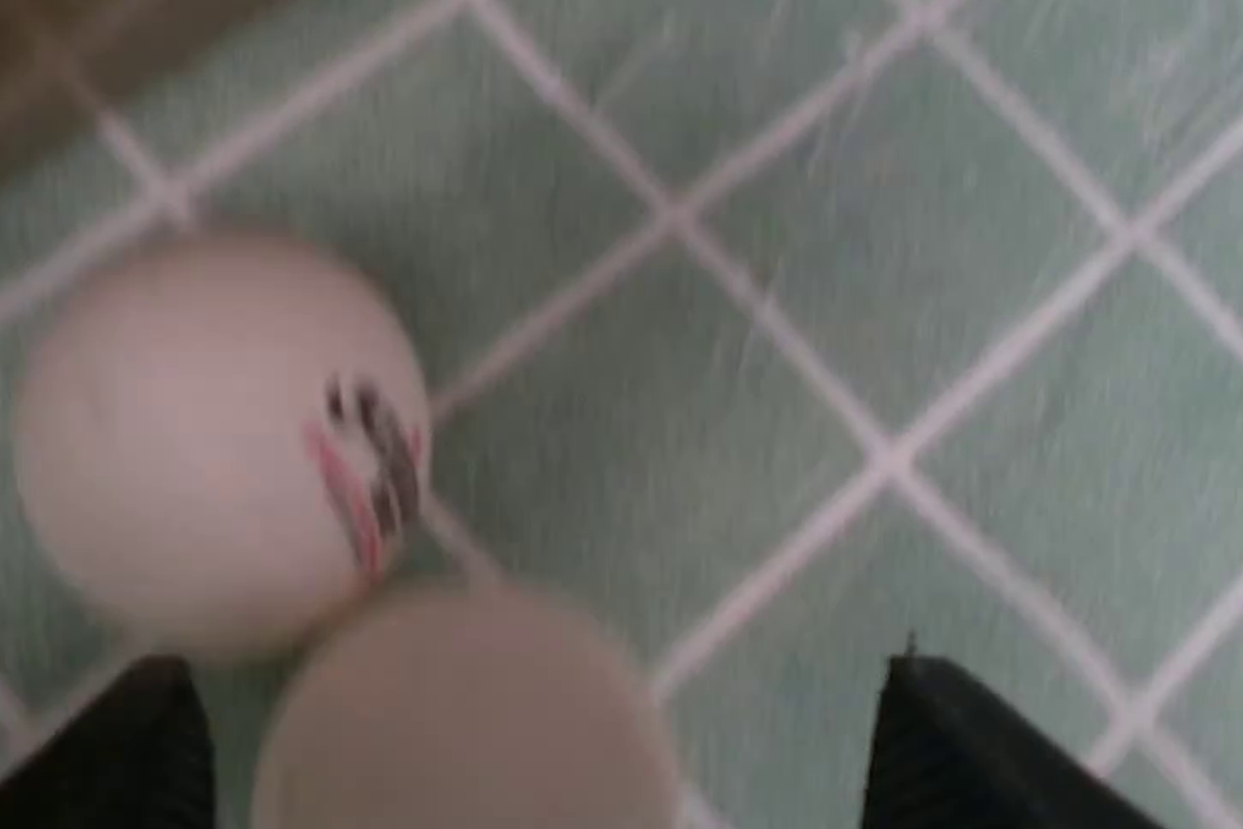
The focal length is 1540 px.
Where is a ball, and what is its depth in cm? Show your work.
Position in the image: (221, 418)
Edge pixels: (221, 233), (221, 660)
Apparent size = 660 - 233 = 427 px
True size ~ 4.0 cm
Depth = focal length * true size / apparent size = 1540 * 4.0 / 427 = 14.4 cm
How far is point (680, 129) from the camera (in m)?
0.196
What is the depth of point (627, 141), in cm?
19.4
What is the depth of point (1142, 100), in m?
0.212
